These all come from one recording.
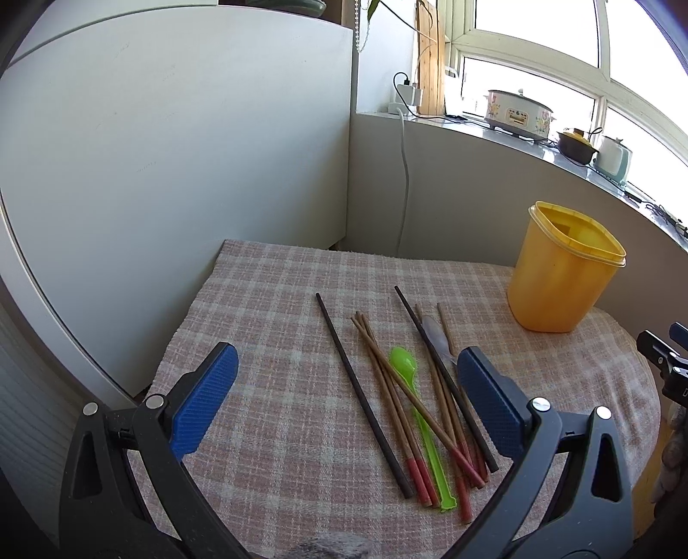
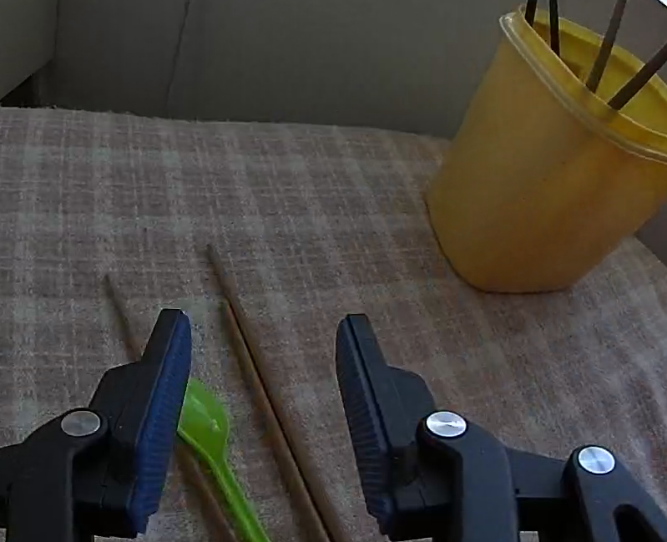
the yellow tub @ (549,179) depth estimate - 240 mm
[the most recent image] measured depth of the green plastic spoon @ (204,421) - 186 mm
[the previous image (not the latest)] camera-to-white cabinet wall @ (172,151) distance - 245 mm
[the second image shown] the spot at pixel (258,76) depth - 469 mm
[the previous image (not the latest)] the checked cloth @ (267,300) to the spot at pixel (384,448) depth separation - 127 mm
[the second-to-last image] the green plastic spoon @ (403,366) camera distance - 239 mm
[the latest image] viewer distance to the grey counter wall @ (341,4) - 404 mm
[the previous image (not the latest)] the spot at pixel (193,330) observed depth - 259 mm
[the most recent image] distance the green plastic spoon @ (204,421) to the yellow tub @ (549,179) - 193 mm
